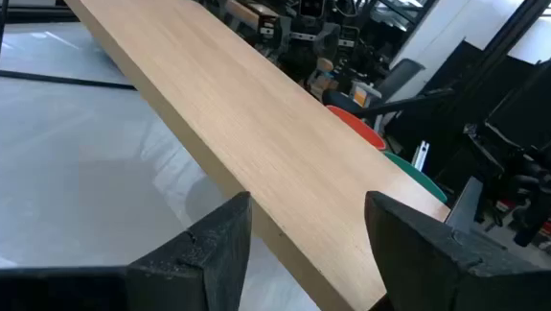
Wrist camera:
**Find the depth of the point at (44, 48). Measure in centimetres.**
approximately 41.4 cm

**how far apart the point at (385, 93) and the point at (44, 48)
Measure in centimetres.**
approximately 285.7 cm

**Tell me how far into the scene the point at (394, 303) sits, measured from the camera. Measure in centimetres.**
approximately 8.6 cm

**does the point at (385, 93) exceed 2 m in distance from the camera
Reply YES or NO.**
YES

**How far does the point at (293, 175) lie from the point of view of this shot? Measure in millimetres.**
approximately 177 mm

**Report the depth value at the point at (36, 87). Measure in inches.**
approximately 13.7 in

